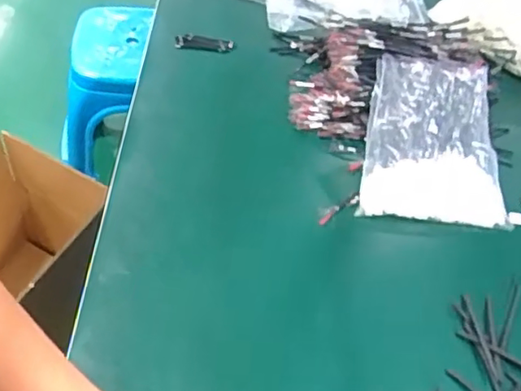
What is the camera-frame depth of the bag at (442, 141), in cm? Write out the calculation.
Opposite edges: (433, 61), (433, 221)
Real size across the view: about 23.2 cm
Size in the image = 221 - 61 = 160 px
Focal length: about 590 px
Depth = focal length * real size / size in the image = 590 * 23.2 / 160 = 85.5 cm
